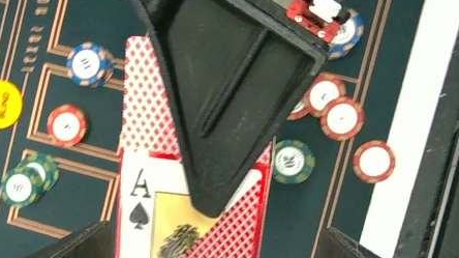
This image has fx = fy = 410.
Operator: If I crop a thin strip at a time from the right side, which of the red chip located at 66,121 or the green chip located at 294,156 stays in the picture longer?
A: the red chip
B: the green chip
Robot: A
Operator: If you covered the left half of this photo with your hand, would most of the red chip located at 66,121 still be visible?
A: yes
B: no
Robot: B
